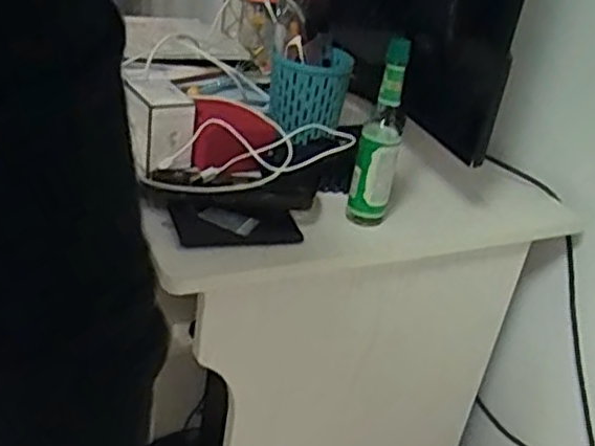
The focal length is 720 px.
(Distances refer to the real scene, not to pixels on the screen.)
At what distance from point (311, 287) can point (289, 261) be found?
0.109ft

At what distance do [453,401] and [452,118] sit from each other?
36.3 centimetres

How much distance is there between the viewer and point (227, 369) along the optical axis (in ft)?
2.321

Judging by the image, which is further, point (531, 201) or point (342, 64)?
point (531, 201)

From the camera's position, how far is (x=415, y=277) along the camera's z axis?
0.735 m

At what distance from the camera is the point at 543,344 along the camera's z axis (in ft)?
3.018

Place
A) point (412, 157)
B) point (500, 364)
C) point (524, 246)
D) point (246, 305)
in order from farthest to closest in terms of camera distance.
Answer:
point (500, 364)
point (412, 157)
point (524, 246)
point (246, 305)

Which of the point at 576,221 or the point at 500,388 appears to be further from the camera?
the point at 500,388

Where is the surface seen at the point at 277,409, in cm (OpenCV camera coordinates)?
(-2.1, 19.4, 74.6)

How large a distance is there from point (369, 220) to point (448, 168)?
151mm

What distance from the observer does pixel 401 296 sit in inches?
28.43

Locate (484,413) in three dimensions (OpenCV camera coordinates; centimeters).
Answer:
(27.4, 27.8, 104.0)

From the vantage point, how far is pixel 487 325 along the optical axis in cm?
84.9

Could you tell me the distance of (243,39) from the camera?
1056 millimetres

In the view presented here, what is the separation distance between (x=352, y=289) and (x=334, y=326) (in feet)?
0.130

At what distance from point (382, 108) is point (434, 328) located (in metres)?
0.250

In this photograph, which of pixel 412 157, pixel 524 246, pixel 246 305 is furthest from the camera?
pixel 412 157

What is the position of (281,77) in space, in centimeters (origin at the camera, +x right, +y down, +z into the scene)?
(-1.8, -16.3, 80.7)

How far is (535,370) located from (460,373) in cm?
12.5

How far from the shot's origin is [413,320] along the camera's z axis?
745mm

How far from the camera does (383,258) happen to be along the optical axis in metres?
0.740

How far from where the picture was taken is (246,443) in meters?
0.759

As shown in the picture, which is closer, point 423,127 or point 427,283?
point 427,283
